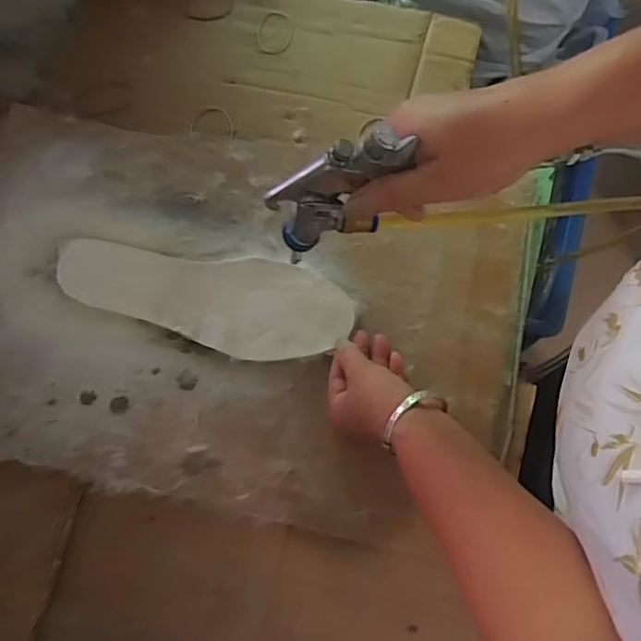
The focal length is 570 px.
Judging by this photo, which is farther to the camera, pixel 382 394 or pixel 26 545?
pixel 26 545

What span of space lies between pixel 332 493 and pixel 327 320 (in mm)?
158

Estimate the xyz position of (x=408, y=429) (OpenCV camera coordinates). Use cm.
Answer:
(6.6, 8.1, 42.1)

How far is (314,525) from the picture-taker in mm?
502

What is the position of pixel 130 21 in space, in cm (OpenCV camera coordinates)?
(-22.3, -35.1, 66.5)

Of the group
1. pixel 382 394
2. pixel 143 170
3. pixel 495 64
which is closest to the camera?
pixel 382 394

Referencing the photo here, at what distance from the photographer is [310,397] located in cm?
53.0

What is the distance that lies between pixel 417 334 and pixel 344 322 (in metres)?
0.07

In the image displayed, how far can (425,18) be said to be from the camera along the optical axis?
0.63 meters

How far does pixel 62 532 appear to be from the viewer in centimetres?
51.1

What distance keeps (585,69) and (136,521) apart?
48.1 cm

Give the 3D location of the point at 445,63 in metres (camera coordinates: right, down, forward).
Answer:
(0.135, -0.278, 0.612)

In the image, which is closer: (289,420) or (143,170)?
(289,420)

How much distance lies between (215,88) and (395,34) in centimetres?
20.8

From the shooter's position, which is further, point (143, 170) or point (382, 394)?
point (143, 170)

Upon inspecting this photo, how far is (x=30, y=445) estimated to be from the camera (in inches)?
20.76

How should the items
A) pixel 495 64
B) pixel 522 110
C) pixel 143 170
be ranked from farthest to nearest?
pixel 495 64 → pixel 143 170 → pixel 522 110

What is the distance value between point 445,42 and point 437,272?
0.27 meters

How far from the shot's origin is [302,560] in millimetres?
496

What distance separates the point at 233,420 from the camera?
1.732 feet

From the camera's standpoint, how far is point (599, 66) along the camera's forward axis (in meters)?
0.29

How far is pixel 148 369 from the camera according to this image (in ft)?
1.76
